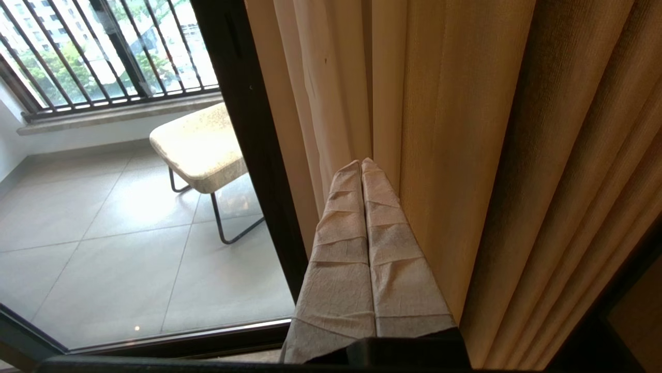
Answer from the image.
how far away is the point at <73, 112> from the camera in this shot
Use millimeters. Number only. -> 2205
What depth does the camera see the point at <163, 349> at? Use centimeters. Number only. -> 119.6
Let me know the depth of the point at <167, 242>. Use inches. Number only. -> 64.9
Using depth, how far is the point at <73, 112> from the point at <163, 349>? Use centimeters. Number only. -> 189.0
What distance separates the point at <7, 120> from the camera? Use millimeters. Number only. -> 2098
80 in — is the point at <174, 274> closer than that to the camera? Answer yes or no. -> Yes.
